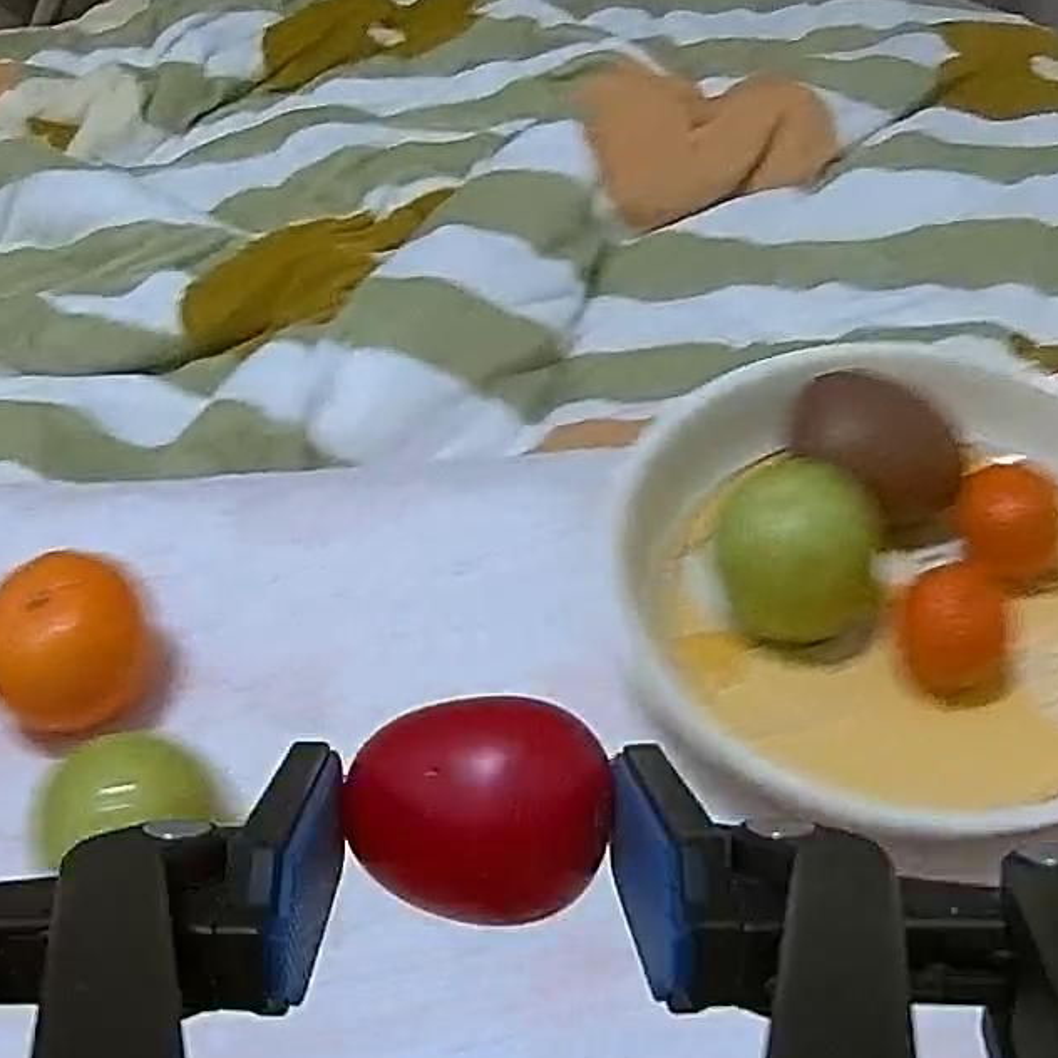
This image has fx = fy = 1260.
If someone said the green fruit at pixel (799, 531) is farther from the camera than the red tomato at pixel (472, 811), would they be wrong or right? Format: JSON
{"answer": "right"}
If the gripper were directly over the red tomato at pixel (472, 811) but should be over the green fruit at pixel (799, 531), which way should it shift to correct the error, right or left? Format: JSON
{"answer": "right"}
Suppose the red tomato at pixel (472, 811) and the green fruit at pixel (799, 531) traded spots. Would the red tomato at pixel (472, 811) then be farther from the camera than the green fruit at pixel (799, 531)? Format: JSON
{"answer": "yes"}
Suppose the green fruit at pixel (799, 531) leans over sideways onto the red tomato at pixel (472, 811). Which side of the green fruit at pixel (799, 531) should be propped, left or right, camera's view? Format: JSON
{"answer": "left"}
